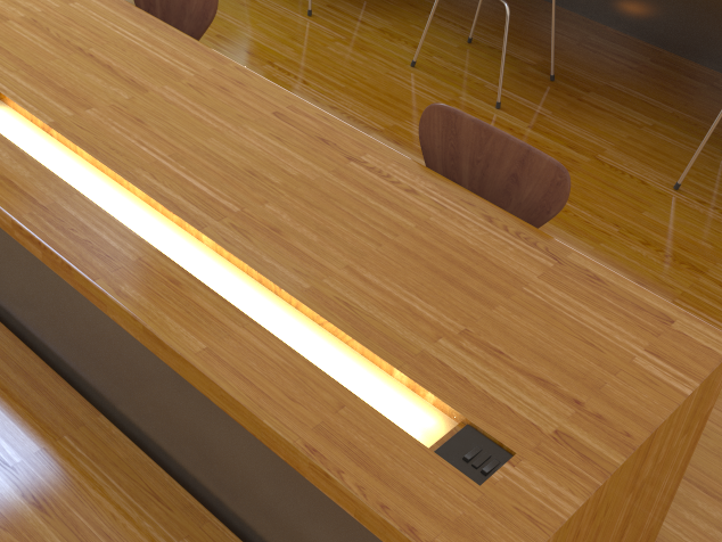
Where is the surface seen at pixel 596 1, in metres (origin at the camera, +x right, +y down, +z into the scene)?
(1.02, -1.17, 4.36)

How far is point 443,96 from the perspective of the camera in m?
3.70

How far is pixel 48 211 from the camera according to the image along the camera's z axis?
1.89 m

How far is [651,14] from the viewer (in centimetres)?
421

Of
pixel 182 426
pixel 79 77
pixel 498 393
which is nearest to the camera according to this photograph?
pixel 498 393

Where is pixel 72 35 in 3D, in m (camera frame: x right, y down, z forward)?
(-0.71, -0.58, 2.46)

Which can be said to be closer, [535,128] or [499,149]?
[499,149]

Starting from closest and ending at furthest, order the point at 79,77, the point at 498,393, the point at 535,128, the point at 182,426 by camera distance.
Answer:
the point at 498,393
the point at 182,426
the point at 79,77
the point at 535,128

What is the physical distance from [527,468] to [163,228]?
0.83 meters

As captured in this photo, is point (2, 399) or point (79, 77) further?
point (79, 77)

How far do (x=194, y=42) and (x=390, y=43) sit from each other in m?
1.64

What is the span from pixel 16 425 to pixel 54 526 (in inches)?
9.9

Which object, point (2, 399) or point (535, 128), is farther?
point (535, 128)

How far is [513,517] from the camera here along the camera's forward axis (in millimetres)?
1432

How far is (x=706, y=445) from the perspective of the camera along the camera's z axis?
2432 mm

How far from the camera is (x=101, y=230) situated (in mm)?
1855

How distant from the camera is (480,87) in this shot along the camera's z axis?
3.79m

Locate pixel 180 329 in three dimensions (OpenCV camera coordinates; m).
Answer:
(-0.30, 0.10, 1.67)

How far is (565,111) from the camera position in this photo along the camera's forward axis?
12.2 ft

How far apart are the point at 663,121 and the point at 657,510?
2.10 metres

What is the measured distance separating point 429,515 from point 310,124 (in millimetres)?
1076

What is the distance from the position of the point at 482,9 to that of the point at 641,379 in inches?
118

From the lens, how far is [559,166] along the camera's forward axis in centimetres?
203
